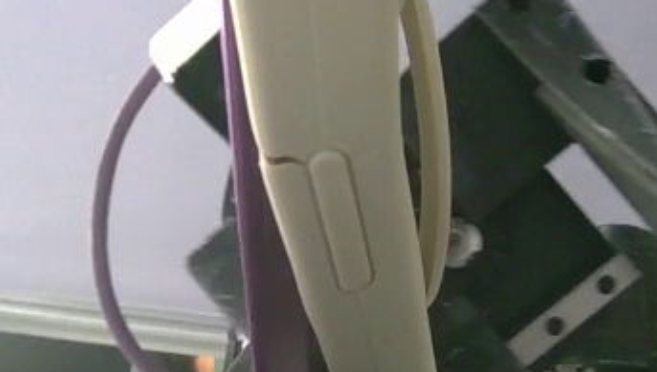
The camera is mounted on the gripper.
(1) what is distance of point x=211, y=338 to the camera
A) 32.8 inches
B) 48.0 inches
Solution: A) 32.8 inches
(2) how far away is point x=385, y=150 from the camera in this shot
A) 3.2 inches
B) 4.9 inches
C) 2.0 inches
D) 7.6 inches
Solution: A) 3.2 inches
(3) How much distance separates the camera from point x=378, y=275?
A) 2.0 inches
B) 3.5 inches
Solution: B) 3.5 inches
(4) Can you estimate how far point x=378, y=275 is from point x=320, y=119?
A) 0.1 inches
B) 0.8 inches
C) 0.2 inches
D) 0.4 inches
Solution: B) 0.8 inches
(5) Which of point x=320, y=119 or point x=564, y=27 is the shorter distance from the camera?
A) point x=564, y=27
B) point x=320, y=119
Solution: B) point x=320, y=119
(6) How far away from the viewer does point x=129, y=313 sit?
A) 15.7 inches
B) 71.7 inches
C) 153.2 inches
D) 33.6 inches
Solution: D) 33.6 inches
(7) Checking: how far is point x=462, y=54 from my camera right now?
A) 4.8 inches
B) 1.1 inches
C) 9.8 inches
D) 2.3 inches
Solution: C) 9.8 inches
